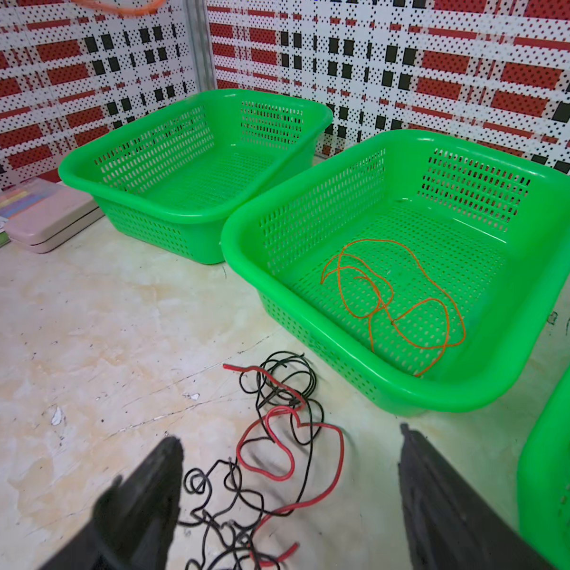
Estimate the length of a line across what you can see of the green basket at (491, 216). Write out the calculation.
True size ≈ 26.7 cm
Edge pixels: (265, 194), (543, 324)
Apparent size = √((543 − 265)² + (324 − 194)²) = 307 px
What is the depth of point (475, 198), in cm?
44.7
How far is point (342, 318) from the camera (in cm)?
35.2
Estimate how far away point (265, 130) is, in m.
0.619
